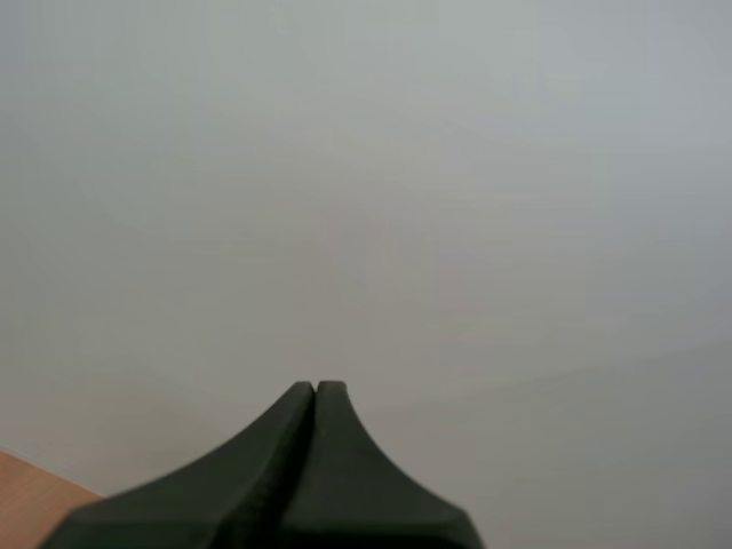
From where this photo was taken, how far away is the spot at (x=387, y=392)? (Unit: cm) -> 44 cm
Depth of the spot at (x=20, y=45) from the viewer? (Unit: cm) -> 41 cm
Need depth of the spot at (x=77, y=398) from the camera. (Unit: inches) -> 21 in
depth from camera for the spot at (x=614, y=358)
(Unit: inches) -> 15 in
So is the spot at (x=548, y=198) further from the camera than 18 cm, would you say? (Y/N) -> Y
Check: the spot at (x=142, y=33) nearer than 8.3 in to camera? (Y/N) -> N
